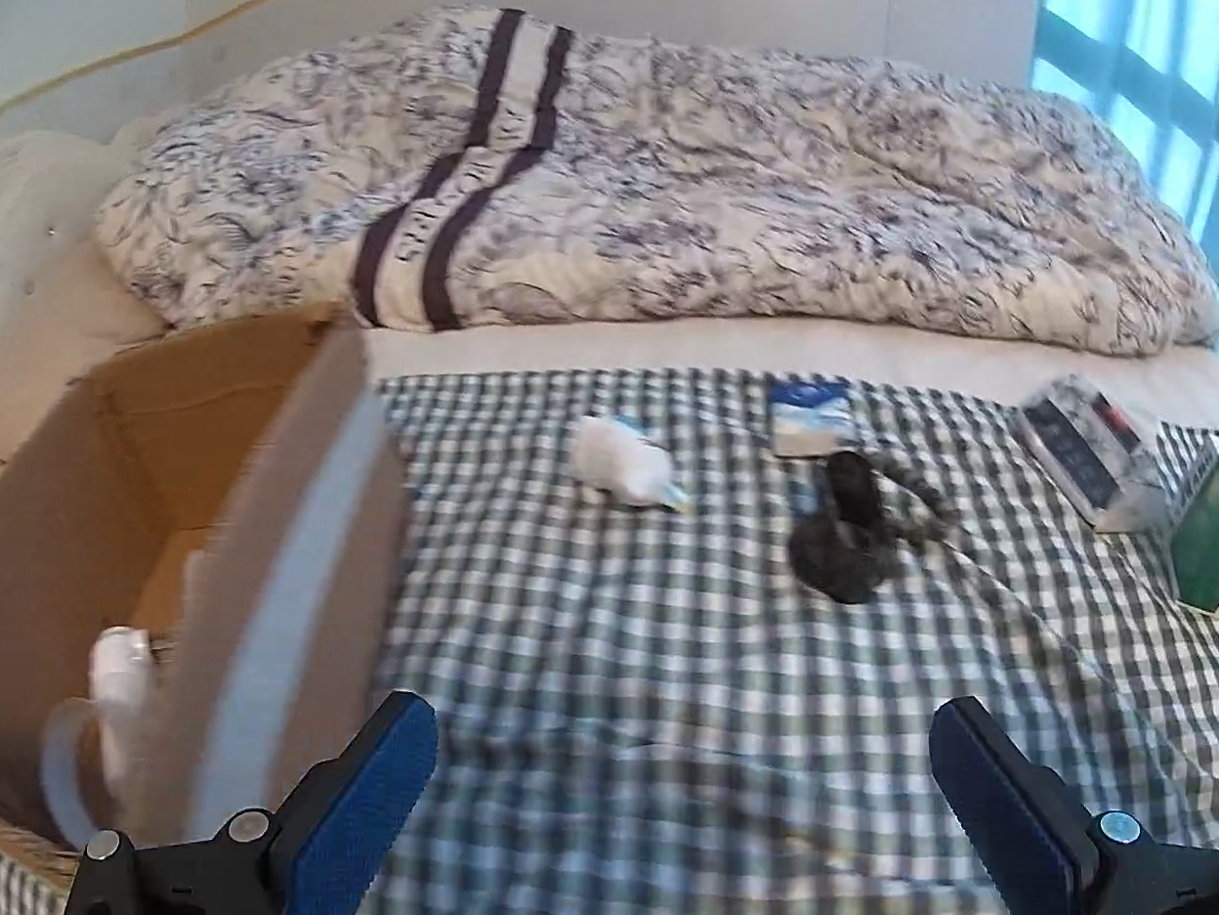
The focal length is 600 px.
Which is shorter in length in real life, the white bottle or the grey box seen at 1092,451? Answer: the white bottle
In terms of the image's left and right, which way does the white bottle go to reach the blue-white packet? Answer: right
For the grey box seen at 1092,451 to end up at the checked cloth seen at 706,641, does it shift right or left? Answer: left
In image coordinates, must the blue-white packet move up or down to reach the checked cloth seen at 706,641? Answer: down
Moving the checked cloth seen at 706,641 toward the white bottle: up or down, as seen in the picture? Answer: up
